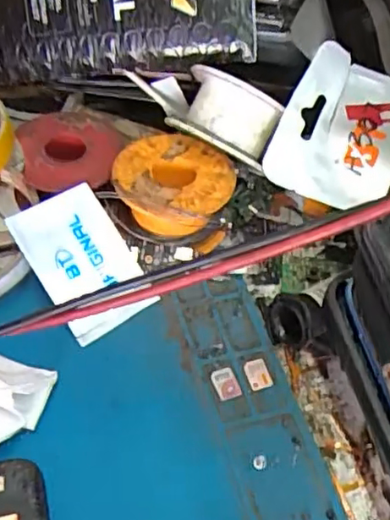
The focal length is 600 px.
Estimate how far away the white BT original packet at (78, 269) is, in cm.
25.3
